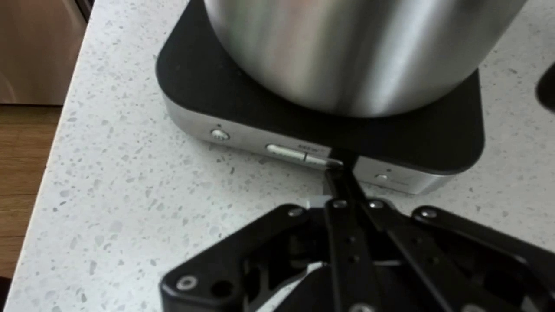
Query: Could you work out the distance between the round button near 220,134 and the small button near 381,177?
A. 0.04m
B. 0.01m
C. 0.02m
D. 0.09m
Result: D. 0.09m
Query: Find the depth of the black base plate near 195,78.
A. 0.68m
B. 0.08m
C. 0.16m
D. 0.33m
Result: C. 0.16m
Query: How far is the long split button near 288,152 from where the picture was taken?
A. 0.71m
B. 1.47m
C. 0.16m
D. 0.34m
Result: C. 0.16m
